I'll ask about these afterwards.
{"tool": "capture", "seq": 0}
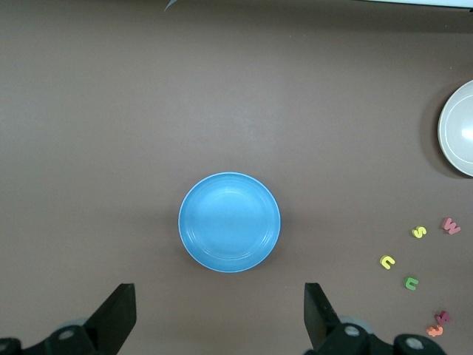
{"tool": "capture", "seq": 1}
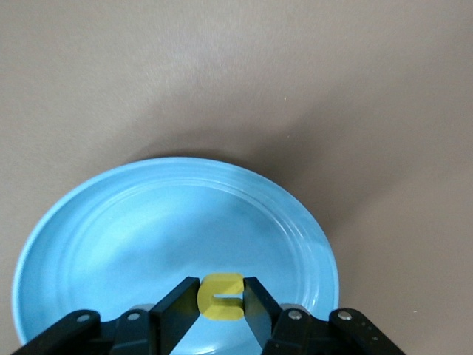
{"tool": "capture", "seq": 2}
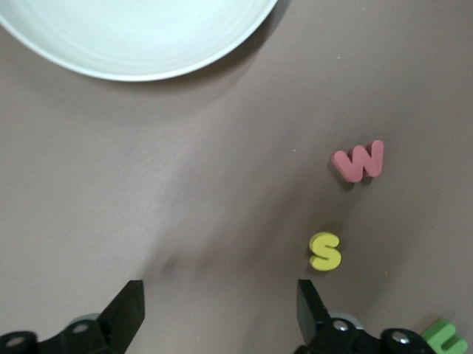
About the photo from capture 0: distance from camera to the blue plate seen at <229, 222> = 57.3cm
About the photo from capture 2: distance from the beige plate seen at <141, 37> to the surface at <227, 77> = 6.0cm
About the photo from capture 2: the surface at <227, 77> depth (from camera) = 19.5cm
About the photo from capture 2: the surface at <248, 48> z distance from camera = 19.6cm
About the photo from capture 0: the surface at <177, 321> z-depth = 59.1cm
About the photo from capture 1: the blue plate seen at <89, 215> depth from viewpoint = 17.1cm
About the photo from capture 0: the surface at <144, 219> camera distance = 57.5cm
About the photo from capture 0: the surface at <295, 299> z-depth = 59.2cm
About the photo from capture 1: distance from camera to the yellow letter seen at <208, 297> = 13.7cm
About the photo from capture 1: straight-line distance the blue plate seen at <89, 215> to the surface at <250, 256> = 10.4cm
